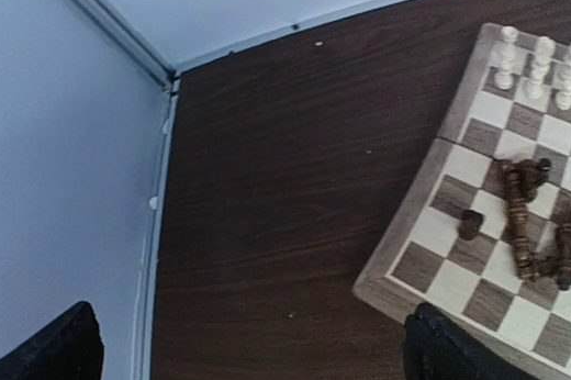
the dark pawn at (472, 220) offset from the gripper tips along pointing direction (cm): 10.5
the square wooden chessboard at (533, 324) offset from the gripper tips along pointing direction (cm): 4.9
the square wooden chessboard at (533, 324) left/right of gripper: right
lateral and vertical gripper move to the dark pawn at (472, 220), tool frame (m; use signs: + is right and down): +0.143, +0.048
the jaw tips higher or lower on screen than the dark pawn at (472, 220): lower
